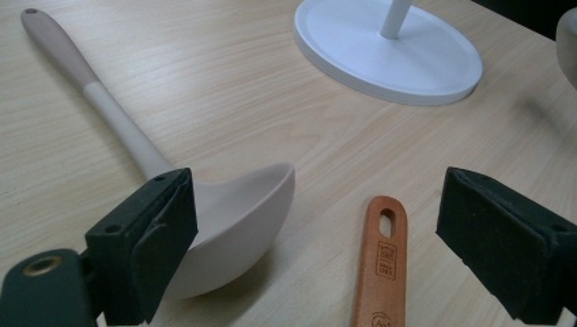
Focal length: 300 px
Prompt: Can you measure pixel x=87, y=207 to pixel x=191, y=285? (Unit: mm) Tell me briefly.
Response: Roughly 100 millimeters.

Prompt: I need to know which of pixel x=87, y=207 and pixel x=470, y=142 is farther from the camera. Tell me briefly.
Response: Probably pixel x=470, y=142.

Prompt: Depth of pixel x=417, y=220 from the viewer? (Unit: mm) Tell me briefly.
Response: Close to 191 millimeters.

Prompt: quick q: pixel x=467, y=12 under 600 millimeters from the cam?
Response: Yep.

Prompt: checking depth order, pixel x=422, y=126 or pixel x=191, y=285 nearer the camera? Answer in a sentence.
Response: Pixel x=191, y=285 is nearer the lens.

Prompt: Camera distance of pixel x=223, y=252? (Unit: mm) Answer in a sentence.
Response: I'd say 107 millimeters.

